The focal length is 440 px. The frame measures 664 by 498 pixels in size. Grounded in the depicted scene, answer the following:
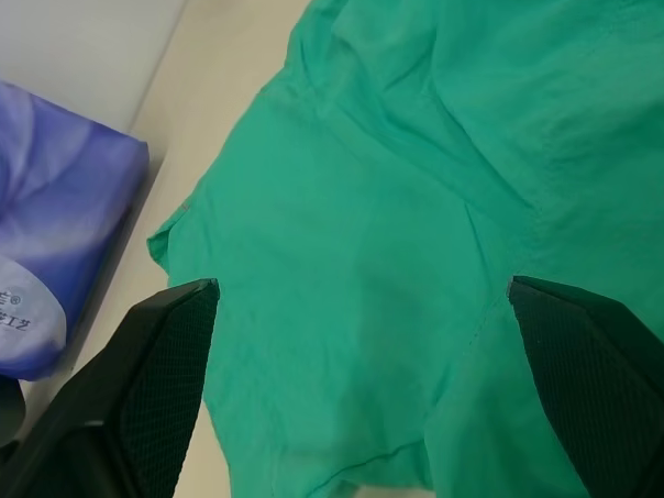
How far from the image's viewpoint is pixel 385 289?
0.522ft

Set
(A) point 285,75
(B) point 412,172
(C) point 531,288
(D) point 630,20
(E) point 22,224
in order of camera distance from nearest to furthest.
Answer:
(C) point 531,288 < (D) point 630,20 < (B) point 412,172 < (A) point 285,75 < (E) point 22,224

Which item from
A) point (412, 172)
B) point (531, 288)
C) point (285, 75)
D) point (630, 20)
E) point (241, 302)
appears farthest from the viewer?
point (285, 75)

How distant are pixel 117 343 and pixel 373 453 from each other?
0.319ft

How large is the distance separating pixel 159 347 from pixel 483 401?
0.271ft

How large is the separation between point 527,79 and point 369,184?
0.233ft

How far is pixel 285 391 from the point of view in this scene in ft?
0.569

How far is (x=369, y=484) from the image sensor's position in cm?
13.7

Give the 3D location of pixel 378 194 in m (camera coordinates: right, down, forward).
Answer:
(0.019, -0.023, 0.180)

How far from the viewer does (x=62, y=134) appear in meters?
0.408

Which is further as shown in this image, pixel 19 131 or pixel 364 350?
pixel 19 131

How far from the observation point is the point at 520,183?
5.08 inches

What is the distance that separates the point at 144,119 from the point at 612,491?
2.118ft

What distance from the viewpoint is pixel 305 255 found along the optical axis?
200 millimetres

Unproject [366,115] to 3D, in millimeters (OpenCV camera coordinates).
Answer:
(16, -62, 204)

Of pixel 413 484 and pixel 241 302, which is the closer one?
pixel 413 484

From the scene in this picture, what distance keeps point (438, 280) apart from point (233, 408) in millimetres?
110

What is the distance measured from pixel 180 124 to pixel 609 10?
1.398 feet

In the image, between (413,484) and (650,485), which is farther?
(413,484)

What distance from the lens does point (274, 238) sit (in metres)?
0.222

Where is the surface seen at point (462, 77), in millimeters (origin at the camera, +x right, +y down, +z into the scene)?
(49, -64, 163)

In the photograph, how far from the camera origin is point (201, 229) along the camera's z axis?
0.292 meters

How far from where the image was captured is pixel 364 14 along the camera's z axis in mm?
232
